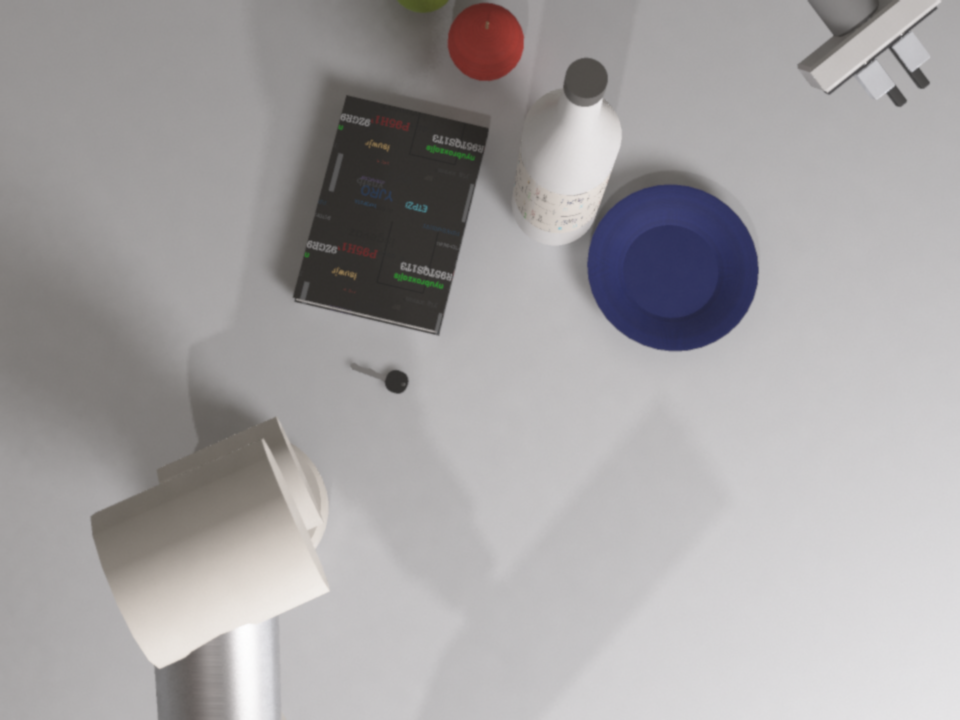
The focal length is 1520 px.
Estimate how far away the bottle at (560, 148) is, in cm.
116.8
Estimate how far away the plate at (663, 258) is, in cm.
132.4
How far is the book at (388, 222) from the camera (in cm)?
137.0
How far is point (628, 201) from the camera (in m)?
1.334
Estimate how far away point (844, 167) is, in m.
1.363
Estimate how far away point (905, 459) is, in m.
1.314
